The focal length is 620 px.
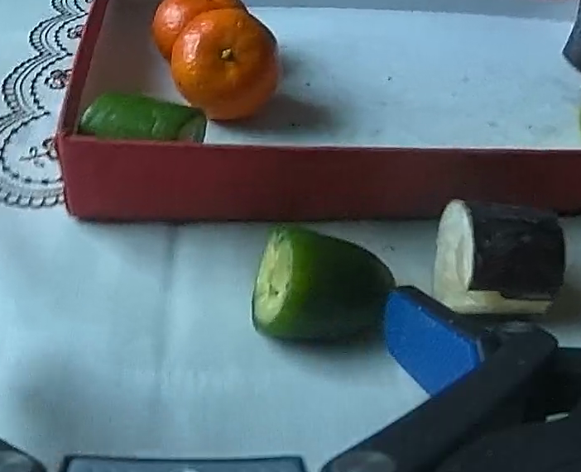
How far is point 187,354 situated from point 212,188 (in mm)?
53

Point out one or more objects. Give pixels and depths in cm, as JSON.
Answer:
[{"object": "red tray", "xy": [367, 183], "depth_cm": 19.7}]

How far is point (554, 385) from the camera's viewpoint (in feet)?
0.312

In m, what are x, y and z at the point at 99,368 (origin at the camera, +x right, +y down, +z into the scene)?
(-0.049, 0.036, 0.157)

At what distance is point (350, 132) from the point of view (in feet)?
0.816

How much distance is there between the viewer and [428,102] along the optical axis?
27.4cm

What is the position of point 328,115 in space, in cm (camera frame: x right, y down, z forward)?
(1.7, -5.0, 25.7)

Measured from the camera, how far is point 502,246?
16.8cm

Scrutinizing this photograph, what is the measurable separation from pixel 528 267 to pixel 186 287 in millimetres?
100

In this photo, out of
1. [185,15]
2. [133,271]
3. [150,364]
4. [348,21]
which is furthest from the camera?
[348,21]

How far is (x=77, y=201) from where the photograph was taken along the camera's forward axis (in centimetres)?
18.9

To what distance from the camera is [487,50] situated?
322 mm

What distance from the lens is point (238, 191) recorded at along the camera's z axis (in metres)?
0.192

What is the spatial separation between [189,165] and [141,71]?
0.106m

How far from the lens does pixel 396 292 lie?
143mm

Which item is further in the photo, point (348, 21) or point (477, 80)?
point (348, 21)

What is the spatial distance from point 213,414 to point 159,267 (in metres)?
0.055

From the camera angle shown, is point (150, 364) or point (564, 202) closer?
point (150, 364)
